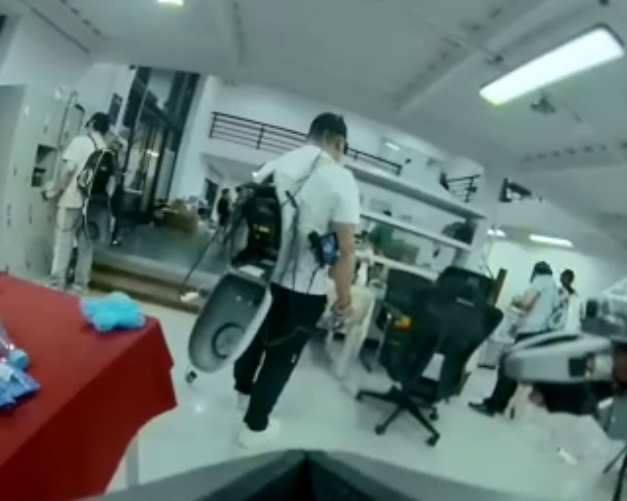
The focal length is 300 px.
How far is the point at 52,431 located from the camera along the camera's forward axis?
0.905 feet

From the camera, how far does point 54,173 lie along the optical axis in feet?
8.093

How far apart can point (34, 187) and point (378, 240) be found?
3643 mm

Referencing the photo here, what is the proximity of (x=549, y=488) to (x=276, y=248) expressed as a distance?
2534 mm

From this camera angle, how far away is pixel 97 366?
1.407ft

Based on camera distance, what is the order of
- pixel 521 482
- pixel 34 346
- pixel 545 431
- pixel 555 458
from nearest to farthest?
1. pixel 34 346
2. pixel 521 482
3. pixel 555 458
4. pixel 545 431

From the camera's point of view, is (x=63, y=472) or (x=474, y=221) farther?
(x=474, y=221)

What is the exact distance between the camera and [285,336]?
1.280 meters

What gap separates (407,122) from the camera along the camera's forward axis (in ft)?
12.007

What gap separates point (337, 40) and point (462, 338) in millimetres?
2861

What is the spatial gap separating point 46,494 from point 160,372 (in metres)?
0.457

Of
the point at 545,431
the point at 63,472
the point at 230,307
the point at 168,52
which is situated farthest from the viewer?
the point at 168,52

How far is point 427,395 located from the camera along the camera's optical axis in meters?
1.623

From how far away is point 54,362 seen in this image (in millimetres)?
388

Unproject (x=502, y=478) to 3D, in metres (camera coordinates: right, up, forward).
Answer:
(1.325, -1.475, 1.445)

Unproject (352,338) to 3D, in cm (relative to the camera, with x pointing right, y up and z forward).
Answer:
(32.7, -71.3, 232.6)

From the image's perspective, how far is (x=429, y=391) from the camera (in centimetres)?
161.4

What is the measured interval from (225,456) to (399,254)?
2944 millimetres

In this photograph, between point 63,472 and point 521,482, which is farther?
point 521,482

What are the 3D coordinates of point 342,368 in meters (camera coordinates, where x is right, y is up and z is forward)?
(0.257, -0.985, 2.348)

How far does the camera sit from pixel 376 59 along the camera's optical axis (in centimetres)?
287.1

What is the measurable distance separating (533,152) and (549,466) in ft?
11.786

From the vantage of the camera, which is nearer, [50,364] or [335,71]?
[50,364]
